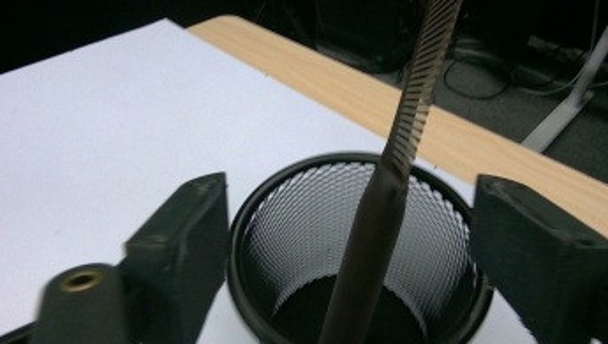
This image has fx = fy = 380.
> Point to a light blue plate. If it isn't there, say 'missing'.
missing
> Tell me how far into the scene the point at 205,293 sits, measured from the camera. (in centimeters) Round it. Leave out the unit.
8
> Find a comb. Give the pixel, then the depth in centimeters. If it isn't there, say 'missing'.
376,228, 12 centimetres
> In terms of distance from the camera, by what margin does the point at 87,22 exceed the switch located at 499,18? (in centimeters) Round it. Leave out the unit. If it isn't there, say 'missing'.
missing
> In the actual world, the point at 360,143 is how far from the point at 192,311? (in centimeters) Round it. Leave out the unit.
26
